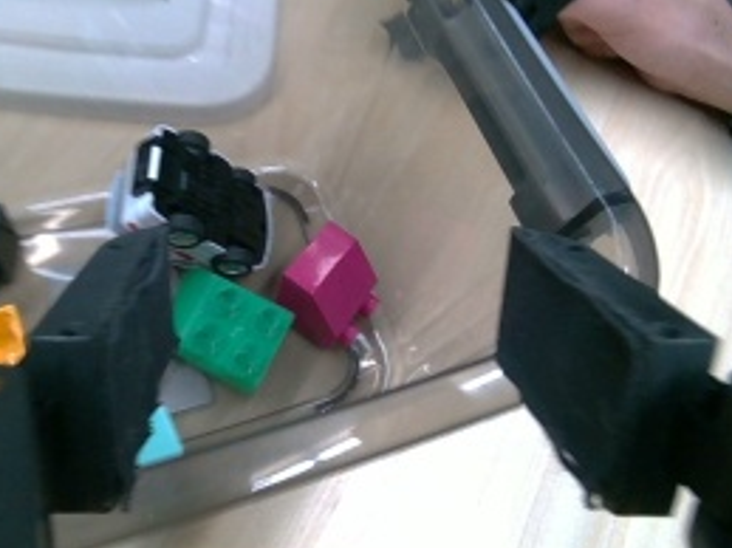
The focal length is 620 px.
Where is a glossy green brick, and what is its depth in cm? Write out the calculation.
Position in the image: (233, 326)
Endpoints: (202, 368), (241, 290)
Span in pixels = √((241 - 202)² + (368 - 290)²) = 87 px
Physical span ≈ 3.2 cm
Depth = focal length · physical span / span in pixels = 620 · 3.2 / 87 = 22.8 cm
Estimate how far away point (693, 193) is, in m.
0.32
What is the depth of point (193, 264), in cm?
23.9
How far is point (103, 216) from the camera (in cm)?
26.5
